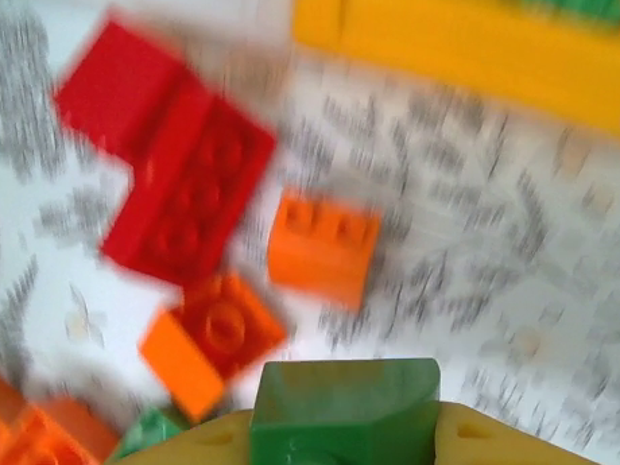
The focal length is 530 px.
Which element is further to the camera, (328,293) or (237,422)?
(328,293)

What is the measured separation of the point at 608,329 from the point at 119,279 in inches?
6.81

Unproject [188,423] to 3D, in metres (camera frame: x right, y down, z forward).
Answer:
(-0.039, 0.062, 0.172)

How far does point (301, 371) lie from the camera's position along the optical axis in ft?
0.307

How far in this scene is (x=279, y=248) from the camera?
0.163 m

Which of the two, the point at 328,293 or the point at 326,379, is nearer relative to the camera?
the point at 326,379

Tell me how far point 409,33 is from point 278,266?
8.1 centimetres

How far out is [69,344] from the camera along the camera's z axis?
0.198m

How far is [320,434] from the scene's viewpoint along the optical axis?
72 mm

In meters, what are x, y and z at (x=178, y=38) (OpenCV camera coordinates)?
(-0.051, -0.076, 0.208)

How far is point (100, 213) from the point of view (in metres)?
0.203

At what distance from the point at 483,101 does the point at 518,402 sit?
105 millimetres

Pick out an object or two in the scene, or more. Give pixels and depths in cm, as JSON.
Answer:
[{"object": "reds", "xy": [175, 169], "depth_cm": 16.4}]

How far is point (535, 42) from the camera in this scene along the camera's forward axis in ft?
0.472

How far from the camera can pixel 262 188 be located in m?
0.195

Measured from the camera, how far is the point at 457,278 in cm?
17.9

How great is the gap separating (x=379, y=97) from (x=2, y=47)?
0.514 ft

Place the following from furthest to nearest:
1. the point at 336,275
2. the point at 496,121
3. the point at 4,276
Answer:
1. the point at 4,276
2. the point at 496,121
3. the point at 336,275
